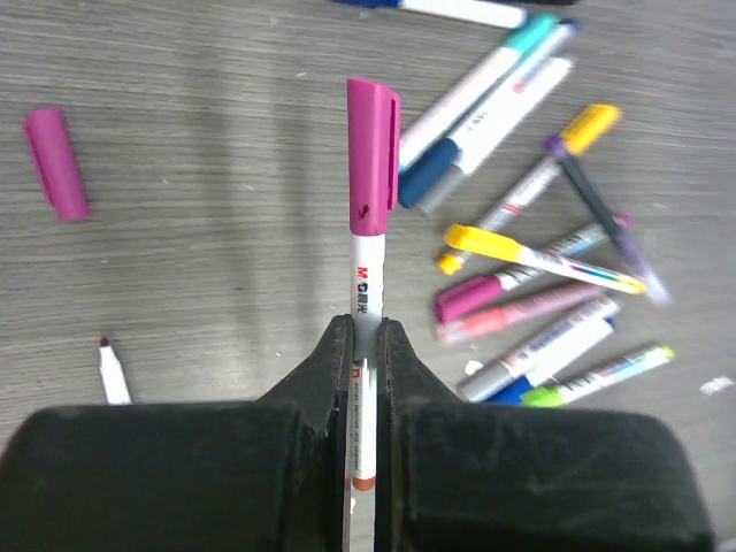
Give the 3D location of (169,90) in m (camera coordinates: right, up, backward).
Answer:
(-0.084, 0.079, -0.189)

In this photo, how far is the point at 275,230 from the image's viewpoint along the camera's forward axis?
214 mm

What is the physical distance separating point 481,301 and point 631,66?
174mm

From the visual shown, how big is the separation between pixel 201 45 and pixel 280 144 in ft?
0.17

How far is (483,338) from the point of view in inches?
10.52

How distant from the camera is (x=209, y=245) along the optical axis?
205 millimetres

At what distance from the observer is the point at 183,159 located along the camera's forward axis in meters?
0.20

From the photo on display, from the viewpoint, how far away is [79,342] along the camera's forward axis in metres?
0.19

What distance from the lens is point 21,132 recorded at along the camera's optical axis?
174 mm

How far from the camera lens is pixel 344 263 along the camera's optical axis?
22.9cm

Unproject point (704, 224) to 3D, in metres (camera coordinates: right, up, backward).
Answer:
(0.241, 0.038, -0.318)

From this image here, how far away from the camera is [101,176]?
185 millimetres

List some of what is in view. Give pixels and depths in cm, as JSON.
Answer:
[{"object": "pen", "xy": [366, 288], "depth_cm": 13.3}, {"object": "loose magenta cap", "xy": [58, 161], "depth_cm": 17.1}]

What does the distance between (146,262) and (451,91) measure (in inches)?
6.67

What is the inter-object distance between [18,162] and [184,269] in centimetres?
7.4

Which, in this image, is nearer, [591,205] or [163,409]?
[163,409]

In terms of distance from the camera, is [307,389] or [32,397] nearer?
[307,389]

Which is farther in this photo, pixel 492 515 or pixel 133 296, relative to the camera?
pixel 133 296
